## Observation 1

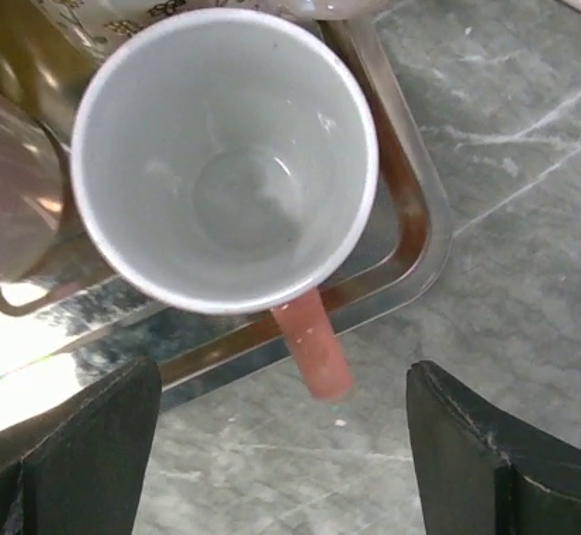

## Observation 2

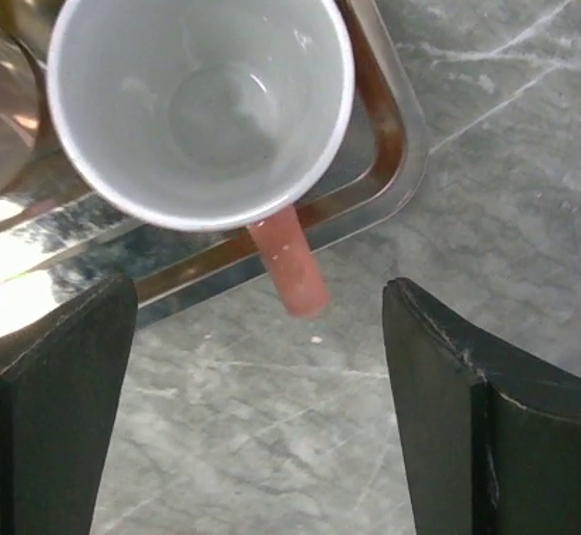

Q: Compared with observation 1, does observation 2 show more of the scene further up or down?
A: Down.
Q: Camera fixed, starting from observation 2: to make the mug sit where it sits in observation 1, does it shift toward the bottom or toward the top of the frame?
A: Toward the bottom.
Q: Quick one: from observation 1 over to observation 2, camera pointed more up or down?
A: Down.
